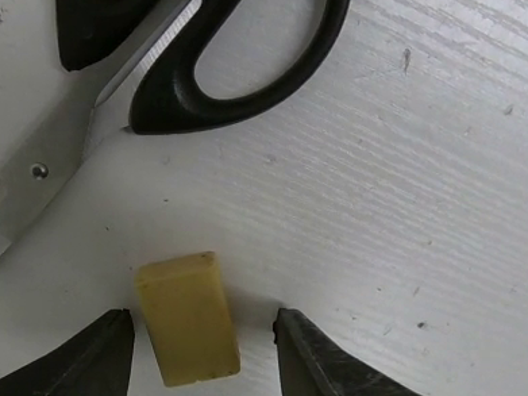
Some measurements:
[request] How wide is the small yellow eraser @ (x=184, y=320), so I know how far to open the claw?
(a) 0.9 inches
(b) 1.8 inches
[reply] a
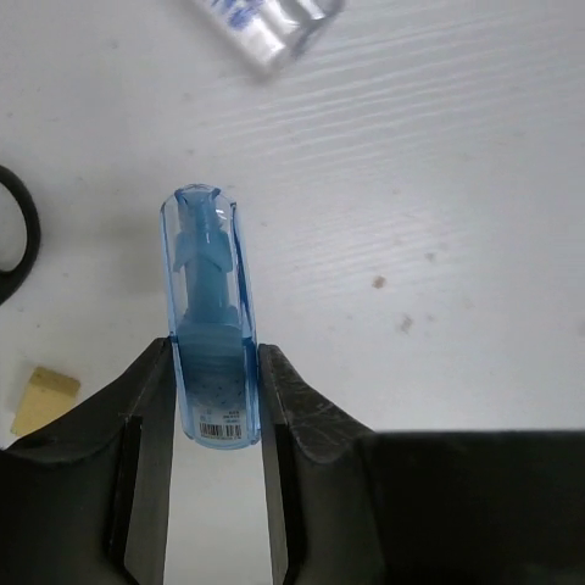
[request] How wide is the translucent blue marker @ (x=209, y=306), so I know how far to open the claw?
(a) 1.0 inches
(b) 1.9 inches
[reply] a
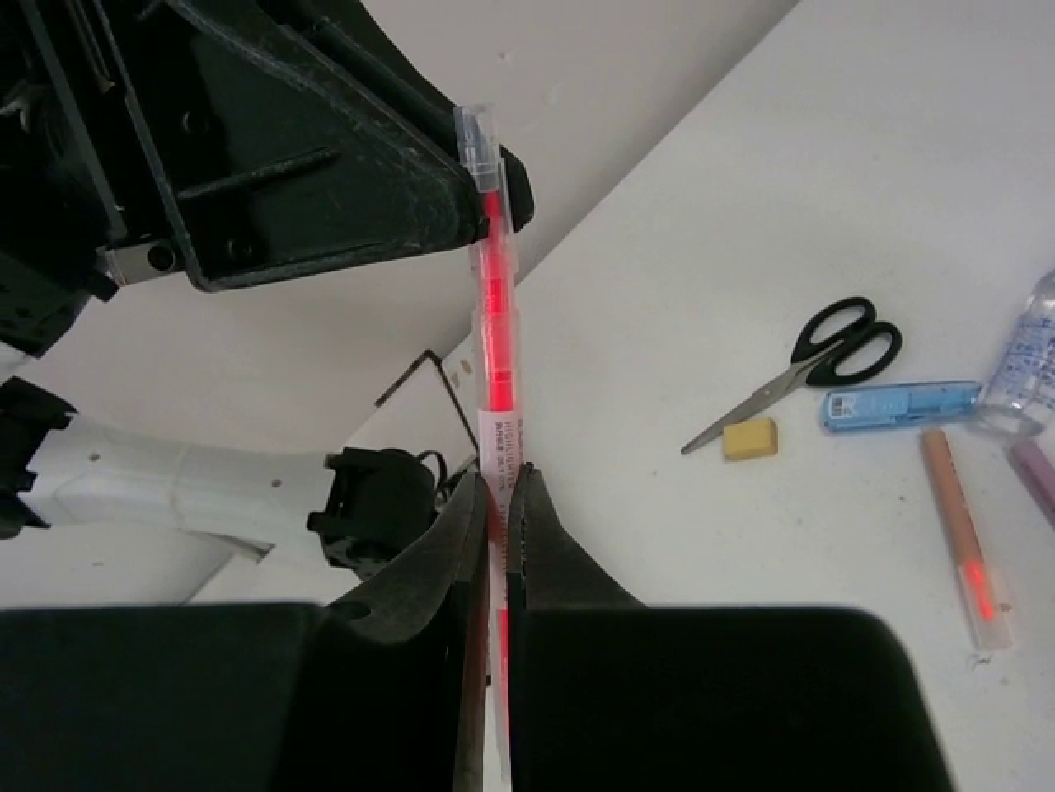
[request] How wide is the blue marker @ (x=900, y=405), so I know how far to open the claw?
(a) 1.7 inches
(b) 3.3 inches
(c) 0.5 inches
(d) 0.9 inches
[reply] d
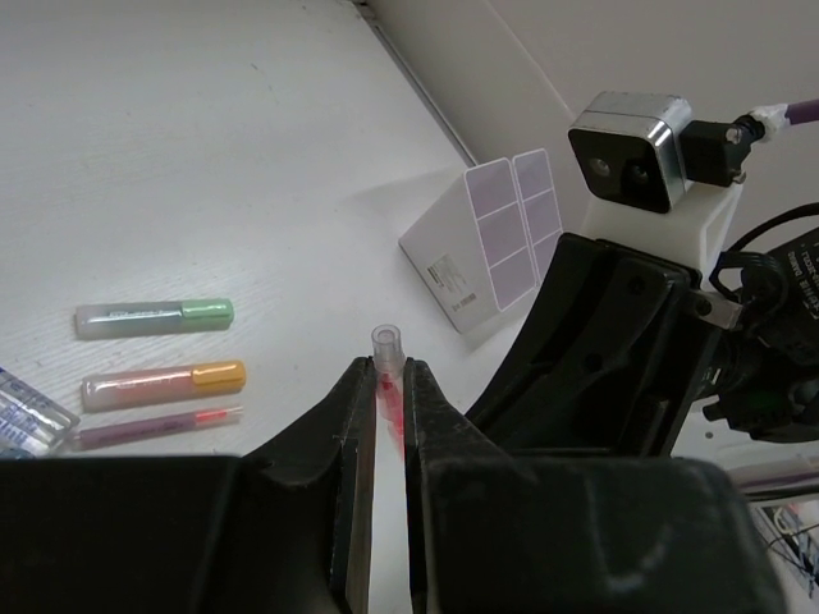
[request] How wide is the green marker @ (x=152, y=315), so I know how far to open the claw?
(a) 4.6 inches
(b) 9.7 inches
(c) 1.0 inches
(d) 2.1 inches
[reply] c
